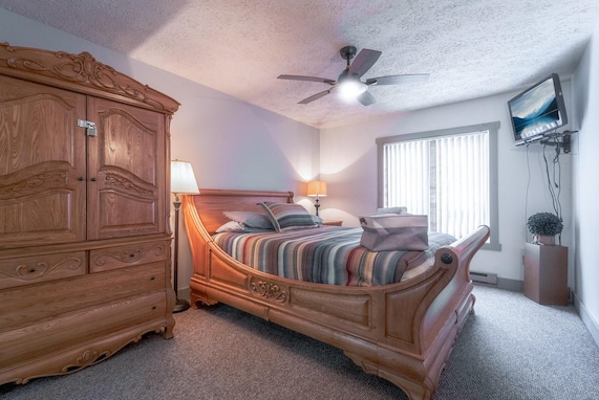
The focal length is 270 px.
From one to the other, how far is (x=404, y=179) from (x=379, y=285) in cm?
323

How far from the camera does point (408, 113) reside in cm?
438

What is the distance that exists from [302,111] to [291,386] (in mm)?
3729

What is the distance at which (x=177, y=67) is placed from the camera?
2.87 metres

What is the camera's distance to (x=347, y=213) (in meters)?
5.00

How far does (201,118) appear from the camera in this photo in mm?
3263

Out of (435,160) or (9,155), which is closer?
(9,155)

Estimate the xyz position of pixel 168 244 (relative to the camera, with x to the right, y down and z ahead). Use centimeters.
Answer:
(-108, 37, 213)

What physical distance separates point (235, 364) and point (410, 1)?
2861 millimetres

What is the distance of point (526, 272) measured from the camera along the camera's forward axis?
3.30 metres

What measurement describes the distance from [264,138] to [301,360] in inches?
124

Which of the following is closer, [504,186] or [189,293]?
[189,293]

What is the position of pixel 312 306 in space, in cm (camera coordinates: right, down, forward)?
(9, 77, 191)

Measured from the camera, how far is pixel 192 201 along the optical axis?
2.93 metres

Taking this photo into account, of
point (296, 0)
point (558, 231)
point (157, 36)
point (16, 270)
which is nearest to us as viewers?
point (16, 270)

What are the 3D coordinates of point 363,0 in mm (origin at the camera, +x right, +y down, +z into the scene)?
(452, -1429, 1973)

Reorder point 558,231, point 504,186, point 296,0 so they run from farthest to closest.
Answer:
point 504,186 → point 558,231 → point 296,0

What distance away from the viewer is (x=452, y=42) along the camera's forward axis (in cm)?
253

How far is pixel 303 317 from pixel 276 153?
293cm

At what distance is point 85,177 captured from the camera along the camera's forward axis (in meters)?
1.71

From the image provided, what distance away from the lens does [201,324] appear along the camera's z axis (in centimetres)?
239

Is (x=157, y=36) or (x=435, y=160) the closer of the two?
(x=157, y=36)

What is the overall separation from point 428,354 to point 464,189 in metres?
3.19
